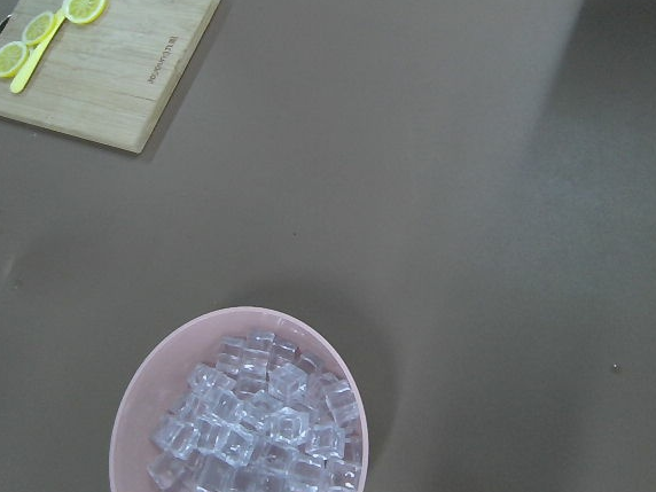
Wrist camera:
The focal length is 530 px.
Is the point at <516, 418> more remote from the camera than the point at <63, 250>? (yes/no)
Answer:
No
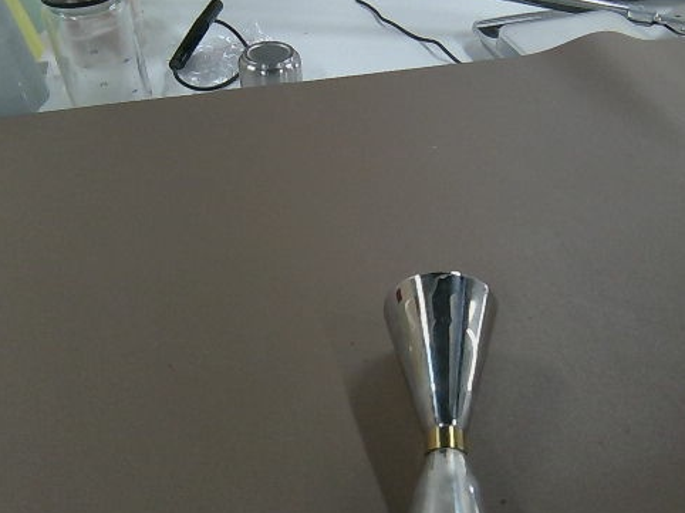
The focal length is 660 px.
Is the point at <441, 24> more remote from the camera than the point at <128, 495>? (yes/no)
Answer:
Yes
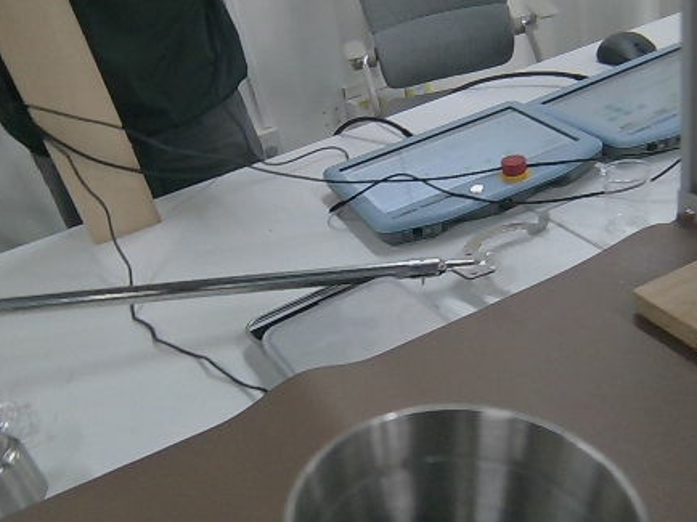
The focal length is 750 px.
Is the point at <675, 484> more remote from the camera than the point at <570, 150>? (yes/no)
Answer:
No
